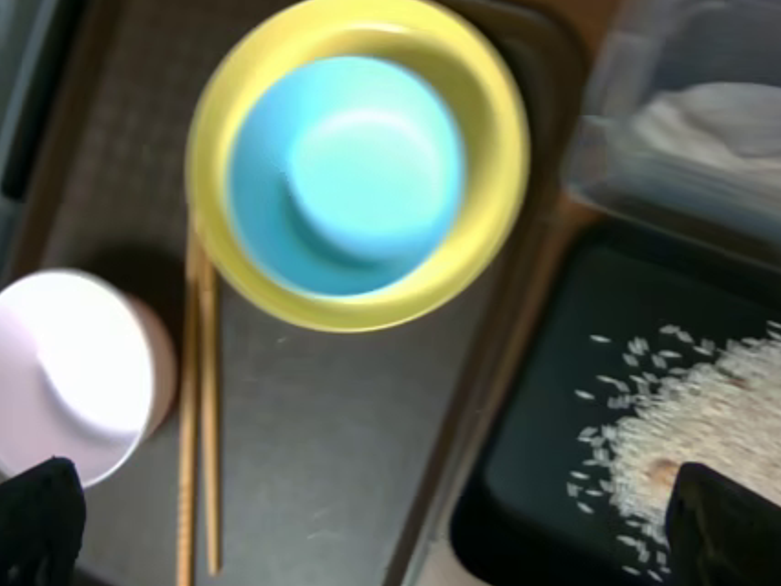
<question>I need to point straight at the light-blue bowl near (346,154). How much left/right, how much up/down? I need it in mm.</question>
<answer>left by 14 millimeters, up by 4 millimeters</answer>
<question>lateral delta fingertips to the black tray near (642,281)
I need it in mm.</question>
<answer>right by 142 millimeters</answer>
<question>how far sideways is the yellow plate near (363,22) from the tool tip
I need it in mm.</question>
<answer>left by 5 millimeters</answer>
<question>My camera shows the yellow plate; should I move up or down in this frame to point straight at it?</question>
<answer>up</answer>
